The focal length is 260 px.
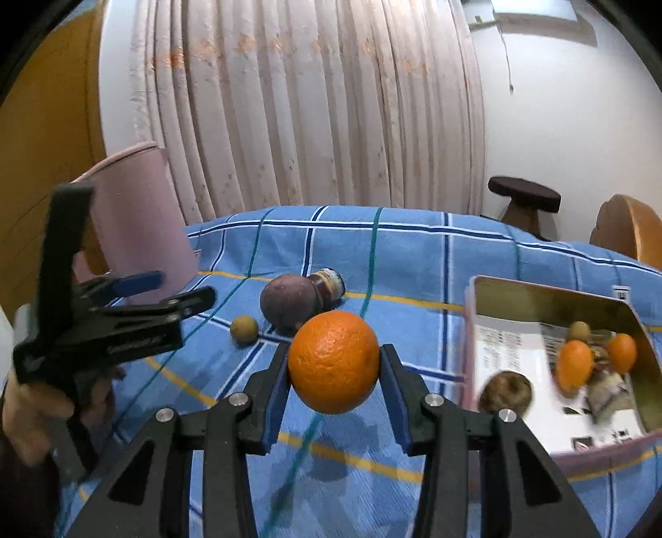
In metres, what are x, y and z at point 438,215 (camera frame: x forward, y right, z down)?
(0.256, 0.115, -0.076)

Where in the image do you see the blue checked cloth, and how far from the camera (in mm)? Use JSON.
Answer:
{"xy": [414, 257], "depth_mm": 246}

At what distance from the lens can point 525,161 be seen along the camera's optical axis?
5.060ft

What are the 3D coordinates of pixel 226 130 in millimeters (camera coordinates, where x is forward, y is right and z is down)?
(737, -389, -559)

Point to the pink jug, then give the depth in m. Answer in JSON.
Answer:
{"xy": [141, 224], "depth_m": 0.246}

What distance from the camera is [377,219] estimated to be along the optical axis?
27.5 centimetres

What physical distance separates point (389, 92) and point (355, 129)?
0.311m

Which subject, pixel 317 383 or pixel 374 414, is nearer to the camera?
pixel 317 383

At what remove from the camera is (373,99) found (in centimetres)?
97.6

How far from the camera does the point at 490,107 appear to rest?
1.516 m

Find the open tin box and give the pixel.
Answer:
[637, 327]

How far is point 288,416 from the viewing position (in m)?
0.154

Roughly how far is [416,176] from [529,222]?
0.951m

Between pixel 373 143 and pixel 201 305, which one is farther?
pixel 373 143

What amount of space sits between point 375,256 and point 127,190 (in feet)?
1.016

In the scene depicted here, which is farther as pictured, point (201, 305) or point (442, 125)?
point (442, 125)

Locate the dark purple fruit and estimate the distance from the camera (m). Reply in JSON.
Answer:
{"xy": [290, 304], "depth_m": 0.206}

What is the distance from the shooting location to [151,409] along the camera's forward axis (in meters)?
0.153

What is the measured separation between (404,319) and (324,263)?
11.1 centimetres

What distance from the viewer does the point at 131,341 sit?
10.4 cm

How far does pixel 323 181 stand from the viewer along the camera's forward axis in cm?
110.4
